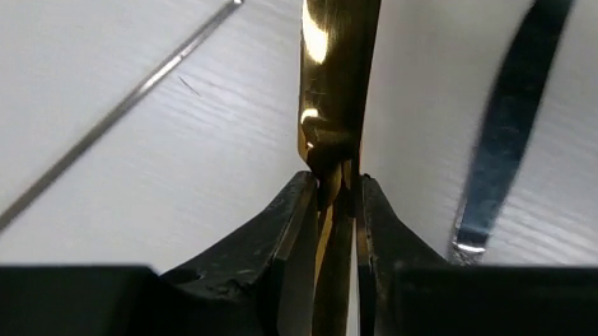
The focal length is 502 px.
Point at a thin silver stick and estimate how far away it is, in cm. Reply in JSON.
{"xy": [102, 126], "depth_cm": 20.9}
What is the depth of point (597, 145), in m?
0.195
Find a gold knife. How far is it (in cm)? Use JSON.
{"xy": [344, 11], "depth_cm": 12.0}
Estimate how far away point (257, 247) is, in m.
0.088
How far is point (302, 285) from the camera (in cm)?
10.7
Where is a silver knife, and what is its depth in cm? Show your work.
Position in the image: (515, 107)
Opposite edges: (487, 101), (534, 117)
Size in pixels = √((534 - 487)² + (117 - 101)²) = 50 px
Real size ≈ 1.9 cm
Depth = focal length × real size / size in pixels = 502 × 1.9 / 50 = 19.1 cm
